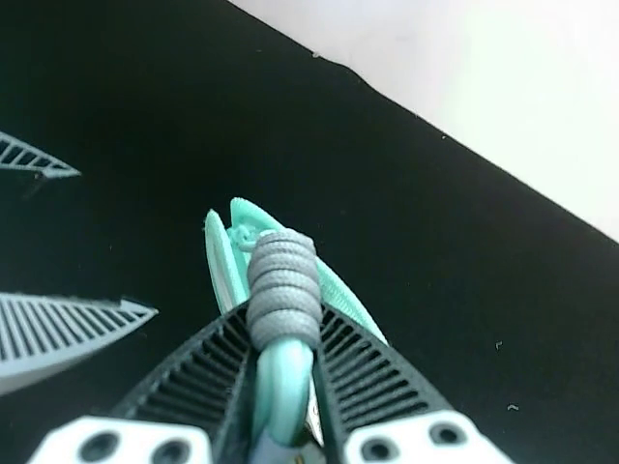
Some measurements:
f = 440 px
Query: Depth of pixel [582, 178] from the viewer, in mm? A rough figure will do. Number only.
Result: 421
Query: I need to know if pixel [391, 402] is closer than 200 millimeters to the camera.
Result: Yes.
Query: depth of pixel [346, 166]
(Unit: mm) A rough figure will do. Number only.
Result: 475
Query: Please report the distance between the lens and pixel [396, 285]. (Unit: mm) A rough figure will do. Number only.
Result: 411
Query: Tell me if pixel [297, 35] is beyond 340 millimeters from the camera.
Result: Yes.
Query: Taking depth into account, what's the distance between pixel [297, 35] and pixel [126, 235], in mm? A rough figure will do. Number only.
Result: 303
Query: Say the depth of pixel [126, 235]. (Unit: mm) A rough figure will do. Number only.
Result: 415
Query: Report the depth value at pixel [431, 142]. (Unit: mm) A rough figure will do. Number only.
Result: 496
